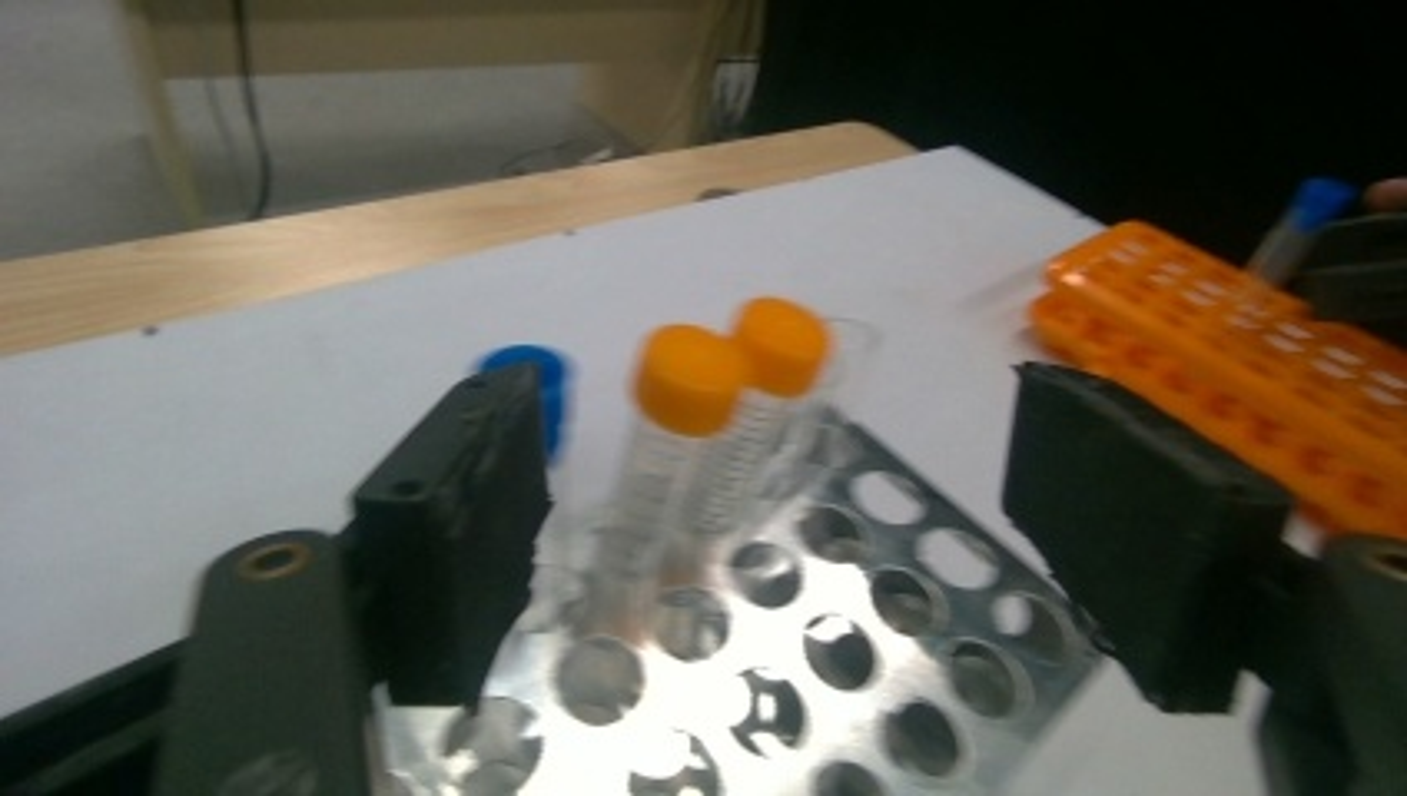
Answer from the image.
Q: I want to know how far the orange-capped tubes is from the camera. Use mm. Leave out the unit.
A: 127
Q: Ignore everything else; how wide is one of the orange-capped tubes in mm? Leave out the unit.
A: 19
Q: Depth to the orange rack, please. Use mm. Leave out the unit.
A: 356
